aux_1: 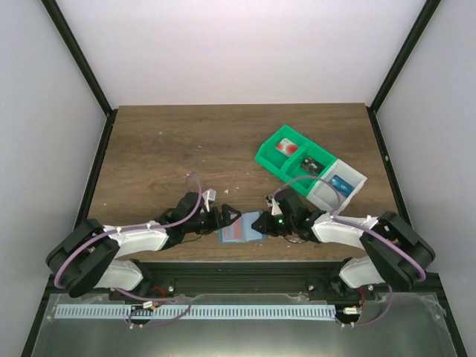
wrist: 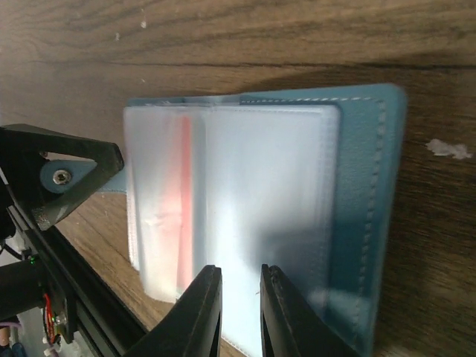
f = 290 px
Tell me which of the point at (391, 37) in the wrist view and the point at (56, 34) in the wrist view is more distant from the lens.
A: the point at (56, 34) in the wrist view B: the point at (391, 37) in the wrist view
A
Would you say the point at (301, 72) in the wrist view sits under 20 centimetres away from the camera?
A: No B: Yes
B
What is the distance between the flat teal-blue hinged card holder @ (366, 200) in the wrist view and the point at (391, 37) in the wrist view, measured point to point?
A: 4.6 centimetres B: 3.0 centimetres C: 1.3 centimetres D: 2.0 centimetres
A
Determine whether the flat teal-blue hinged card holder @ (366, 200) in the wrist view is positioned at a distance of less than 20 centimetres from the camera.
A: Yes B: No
A
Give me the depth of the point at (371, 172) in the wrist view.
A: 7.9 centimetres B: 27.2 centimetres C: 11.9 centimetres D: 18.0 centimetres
A
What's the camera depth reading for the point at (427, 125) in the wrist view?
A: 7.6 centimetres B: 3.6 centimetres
A
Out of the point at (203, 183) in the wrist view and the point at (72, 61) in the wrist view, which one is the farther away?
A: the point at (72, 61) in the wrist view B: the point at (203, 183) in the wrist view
A
